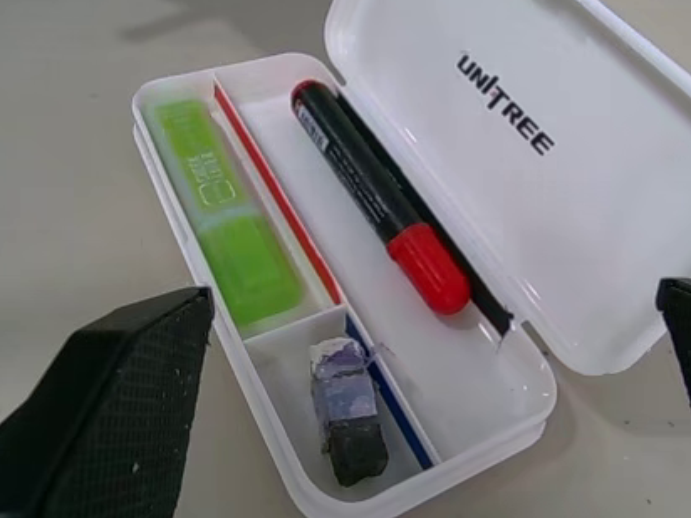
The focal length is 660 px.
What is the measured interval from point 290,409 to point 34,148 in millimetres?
167

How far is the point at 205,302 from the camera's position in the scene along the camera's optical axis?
0.334ft

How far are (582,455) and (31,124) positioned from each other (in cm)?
26.1

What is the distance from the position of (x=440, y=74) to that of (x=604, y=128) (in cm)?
8.2

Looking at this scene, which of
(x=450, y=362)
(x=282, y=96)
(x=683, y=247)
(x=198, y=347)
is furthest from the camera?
(x=282, y=96)

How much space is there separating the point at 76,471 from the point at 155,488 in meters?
0.019

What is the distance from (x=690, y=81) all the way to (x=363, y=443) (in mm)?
135

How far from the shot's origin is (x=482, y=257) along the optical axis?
239mm

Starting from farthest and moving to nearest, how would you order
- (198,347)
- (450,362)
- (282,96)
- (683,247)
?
1. (282,96)
2. (450,362)
3. (683,247)
4. (198,347)

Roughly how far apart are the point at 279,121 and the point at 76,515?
26.1cm

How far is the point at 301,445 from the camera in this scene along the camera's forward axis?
0.675ft

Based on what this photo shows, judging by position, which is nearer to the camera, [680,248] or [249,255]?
[680,248]

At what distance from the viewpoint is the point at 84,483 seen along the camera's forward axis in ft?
0.207

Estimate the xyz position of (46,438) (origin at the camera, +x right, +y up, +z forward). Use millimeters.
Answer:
(-28, -17, 63)

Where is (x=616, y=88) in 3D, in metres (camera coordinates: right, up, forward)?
(0.080, 0.050, 0.189)

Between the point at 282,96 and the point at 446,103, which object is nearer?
the point at 446,103

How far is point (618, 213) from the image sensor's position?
0.633ft

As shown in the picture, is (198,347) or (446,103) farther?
(446,103)

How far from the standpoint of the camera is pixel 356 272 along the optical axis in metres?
0.252

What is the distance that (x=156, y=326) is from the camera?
8.3 centimetres

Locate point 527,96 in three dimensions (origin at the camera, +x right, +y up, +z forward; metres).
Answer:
(0.061, 0.055, 0.218)

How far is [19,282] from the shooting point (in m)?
0.243

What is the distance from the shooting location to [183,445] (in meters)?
0.091
